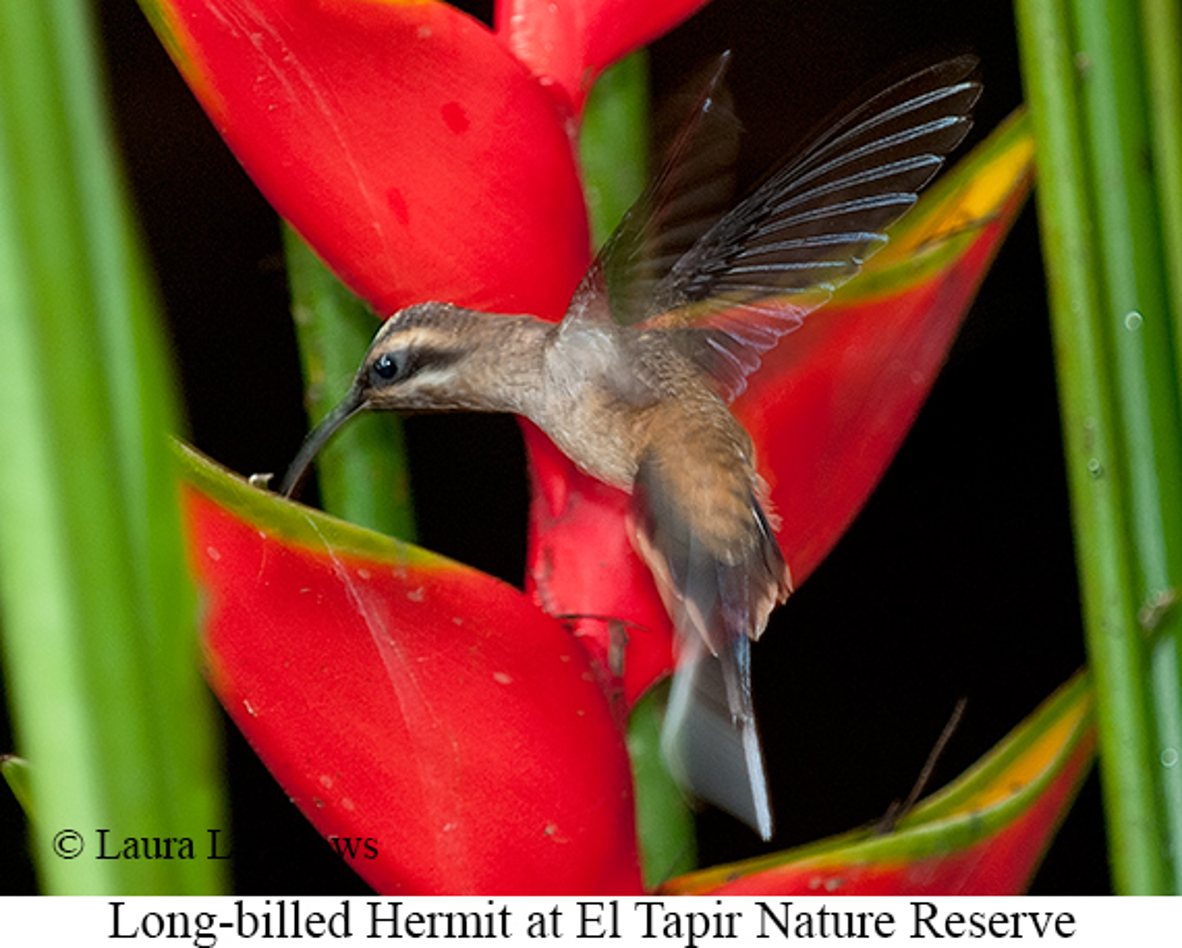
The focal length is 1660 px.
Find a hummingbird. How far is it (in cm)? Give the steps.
Location: (685, 380)
Opposite edges: (666, 754), (921, 69)
Size in pixels = √((921 − 666)² + (754 − 69)²) = 731 px
Real size ≈ 13.0 cm
Depth = focal length × real size ÷ size in pixels = 1660 × 13.0 ÷ 731 = 29.5 cm
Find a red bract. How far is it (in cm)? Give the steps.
Location: (409, 702)
Opposite edges: (185, 507), (637, 888)
Size in pixels = √((637 − 185)² + (888 − 507)²) = 591 px
Real size ≈ 9.7 cm
Depth = focal length × real size ÷ size in pixels = 1660 × 9.7 ÷ 591 = 27.2 cm
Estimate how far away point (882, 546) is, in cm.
36.5
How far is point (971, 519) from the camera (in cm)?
37.0
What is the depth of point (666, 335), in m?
0.306
